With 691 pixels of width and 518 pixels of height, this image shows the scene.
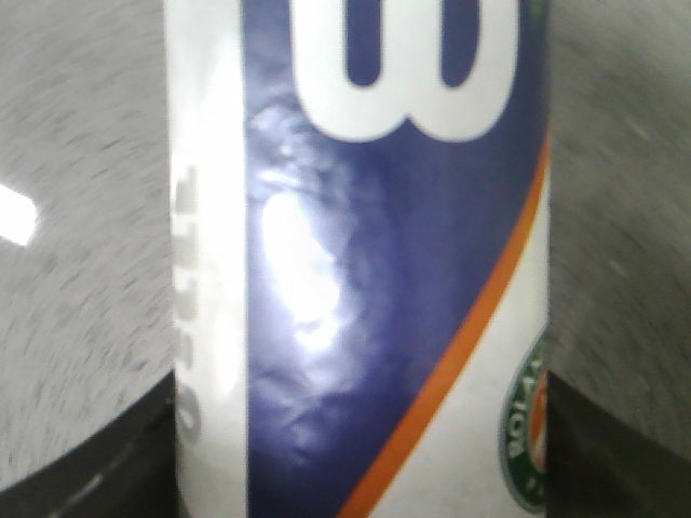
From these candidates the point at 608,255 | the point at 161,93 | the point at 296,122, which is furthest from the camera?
the point at 161,93

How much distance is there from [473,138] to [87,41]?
0.792ft

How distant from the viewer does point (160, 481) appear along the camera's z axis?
2.78 inches

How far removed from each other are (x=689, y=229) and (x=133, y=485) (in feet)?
0.648

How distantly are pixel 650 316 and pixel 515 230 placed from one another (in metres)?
0.155

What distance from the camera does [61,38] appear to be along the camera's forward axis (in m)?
0.252

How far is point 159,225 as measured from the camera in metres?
0.236

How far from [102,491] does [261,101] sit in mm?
49

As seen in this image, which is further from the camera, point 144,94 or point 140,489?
point 144,94

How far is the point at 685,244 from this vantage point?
19.1cm

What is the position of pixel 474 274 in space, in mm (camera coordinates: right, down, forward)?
(16, 3, 66)

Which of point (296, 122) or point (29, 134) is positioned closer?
point (296, 122)

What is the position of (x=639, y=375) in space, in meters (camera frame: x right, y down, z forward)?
(0.107, 0.046, 0.192)

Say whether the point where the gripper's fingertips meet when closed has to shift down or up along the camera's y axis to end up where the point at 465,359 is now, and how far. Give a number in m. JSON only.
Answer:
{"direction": "up", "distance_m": 0.018}

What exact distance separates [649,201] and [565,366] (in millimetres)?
67

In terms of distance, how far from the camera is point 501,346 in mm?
67

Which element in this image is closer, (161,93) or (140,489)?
(140,489)

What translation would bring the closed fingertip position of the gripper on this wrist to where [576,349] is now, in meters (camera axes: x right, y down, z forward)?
(0.083, 0.006, 0.080)

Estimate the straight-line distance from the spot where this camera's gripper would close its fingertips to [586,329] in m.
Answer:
0.118

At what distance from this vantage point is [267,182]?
0.065m

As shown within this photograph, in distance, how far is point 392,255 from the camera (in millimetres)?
64

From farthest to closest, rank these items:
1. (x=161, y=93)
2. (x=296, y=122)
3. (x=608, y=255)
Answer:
(x=161, y=93), (x=608, y=255), (x=296, y=122)

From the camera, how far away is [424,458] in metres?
0.065

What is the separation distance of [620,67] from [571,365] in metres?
0.111

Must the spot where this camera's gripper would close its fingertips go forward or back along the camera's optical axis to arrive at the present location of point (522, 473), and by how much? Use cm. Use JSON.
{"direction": "back", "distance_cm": 4.7}

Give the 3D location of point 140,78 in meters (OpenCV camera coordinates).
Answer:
(-0.091, -0.076, 0.241)

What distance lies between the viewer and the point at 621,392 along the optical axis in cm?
19.3
